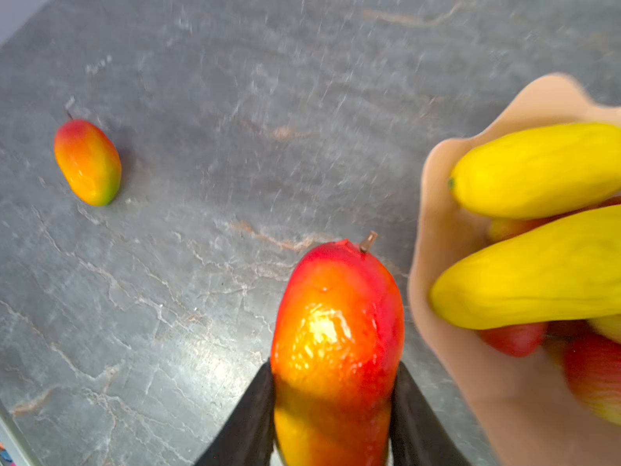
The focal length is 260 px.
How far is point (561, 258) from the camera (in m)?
0.125
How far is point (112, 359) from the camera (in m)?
0.237
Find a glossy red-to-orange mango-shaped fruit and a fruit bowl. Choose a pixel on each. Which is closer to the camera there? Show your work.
Glossy red-to-orange mango-shaped fruit: pixel (339, 322), depth: about 7.8 cm
Fruit bowl: pixel (543, 432), depth: about 15.8 cm
Comparison: 7.8 < 15.8
Closer to the camera: glossy red-to-orange mango-shaped fruit
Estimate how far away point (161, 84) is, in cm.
31.3
